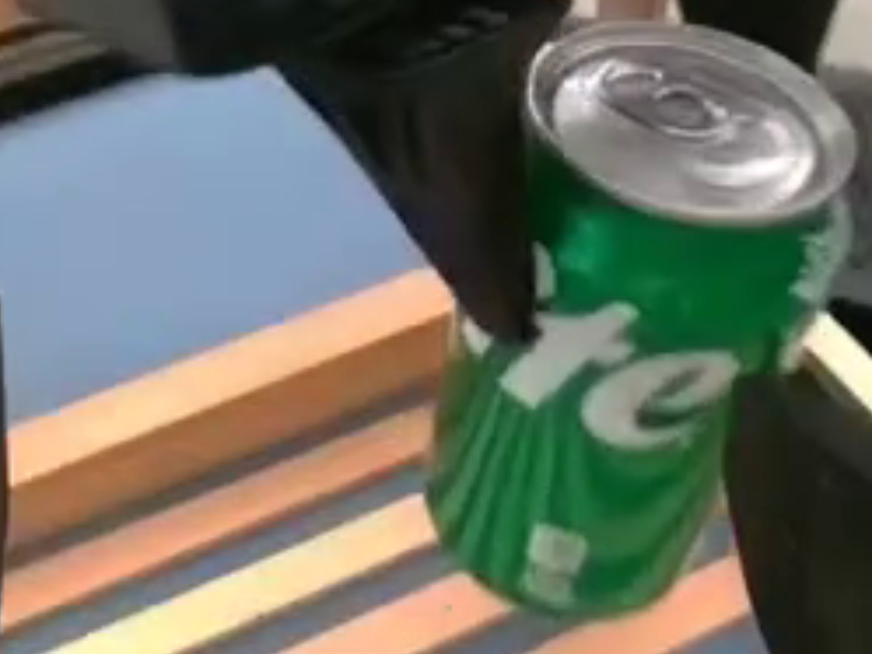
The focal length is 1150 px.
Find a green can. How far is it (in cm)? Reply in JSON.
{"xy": [621, 313], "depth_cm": 18.5}
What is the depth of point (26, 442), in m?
0.318
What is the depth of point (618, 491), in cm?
20.8
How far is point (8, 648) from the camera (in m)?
0.295
